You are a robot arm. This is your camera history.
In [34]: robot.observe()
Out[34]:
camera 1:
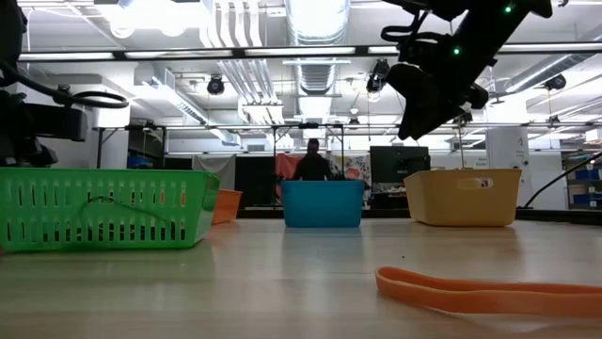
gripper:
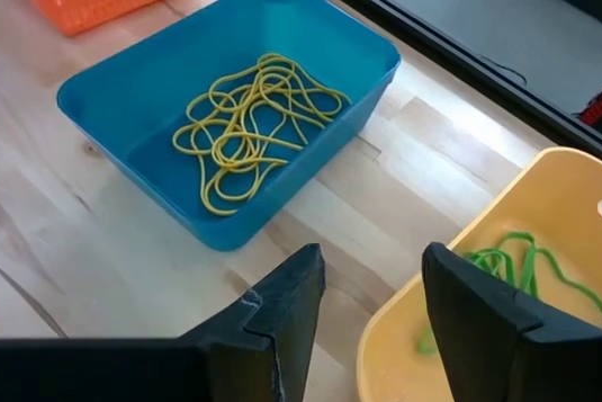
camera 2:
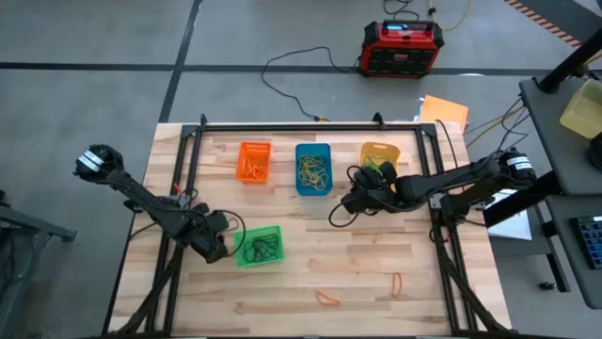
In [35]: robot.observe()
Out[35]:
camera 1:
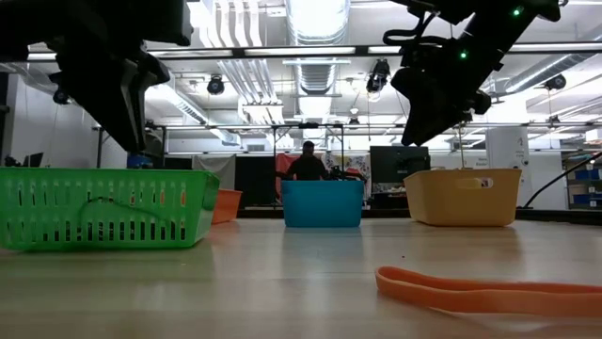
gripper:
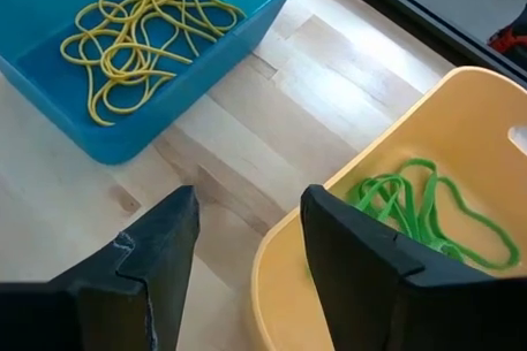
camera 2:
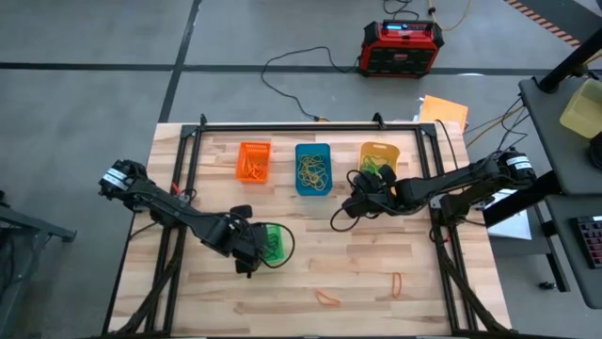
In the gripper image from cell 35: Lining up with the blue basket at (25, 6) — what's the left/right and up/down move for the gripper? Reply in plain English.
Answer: Go 13.4 cm to the left and 5.2 cm up.
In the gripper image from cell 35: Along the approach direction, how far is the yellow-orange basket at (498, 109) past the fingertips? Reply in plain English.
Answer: The yellow-orange basket at (498, 109): 11.7 cm.
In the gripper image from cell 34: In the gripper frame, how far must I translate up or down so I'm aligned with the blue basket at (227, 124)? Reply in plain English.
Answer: Shift 1.1 cm up to line up.
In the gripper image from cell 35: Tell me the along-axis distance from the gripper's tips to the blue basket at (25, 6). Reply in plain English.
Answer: 15.6 cm forward.
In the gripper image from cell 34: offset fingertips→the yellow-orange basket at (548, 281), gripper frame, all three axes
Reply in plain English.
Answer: You'd move 13.7 cm to the right, 9.3 cm down and 13.1 cm forward.
